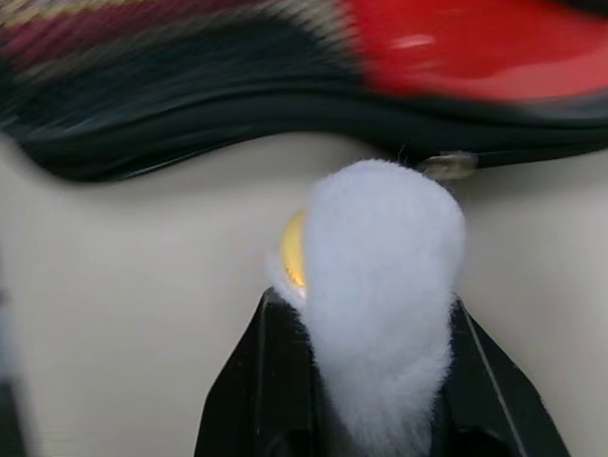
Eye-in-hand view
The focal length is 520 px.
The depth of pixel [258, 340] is 3 inches.
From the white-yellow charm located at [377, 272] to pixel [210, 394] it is 1 inch.
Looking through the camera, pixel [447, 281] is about 3 inches away.
